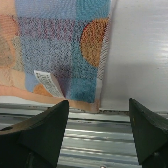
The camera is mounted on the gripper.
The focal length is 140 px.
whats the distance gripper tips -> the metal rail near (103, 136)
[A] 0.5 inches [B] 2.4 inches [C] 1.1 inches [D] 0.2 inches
[B]
